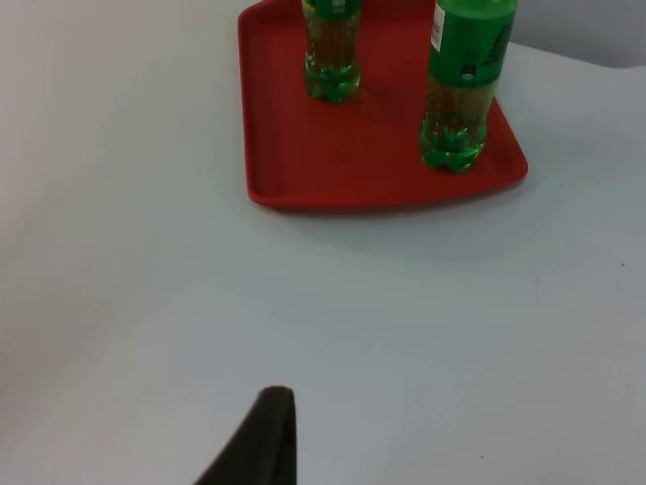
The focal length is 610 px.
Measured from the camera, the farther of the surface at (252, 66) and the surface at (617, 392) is the surface at (252, 66).
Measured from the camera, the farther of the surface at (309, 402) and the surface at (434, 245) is the surface at (434, 245).
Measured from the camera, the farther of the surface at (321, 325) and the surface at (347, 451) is the surface at (321, 325).
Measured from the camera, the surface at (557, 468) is 39.0cm away.
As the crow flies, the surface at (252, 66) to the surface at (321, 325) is 36.5cm.
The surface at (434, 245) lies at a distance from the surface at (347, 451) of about 19.5cm.
